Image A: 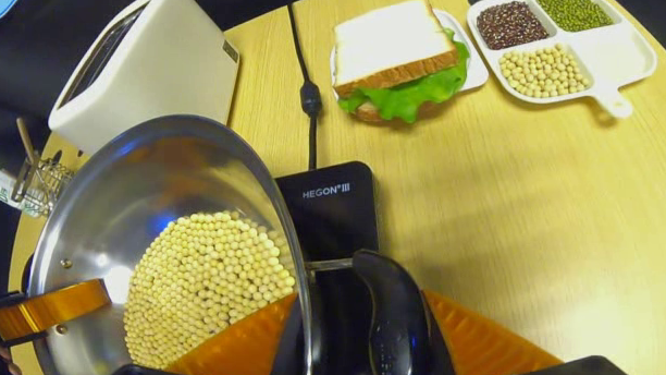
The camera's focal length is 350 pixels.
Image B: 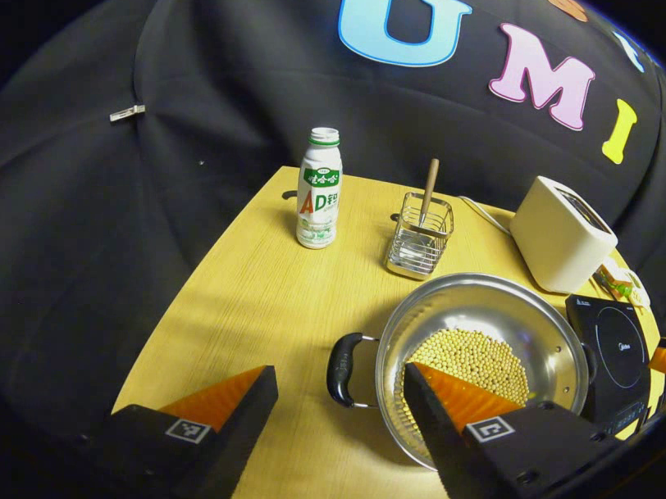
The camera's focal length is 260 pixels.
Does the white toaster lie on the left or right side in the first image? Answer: Left.
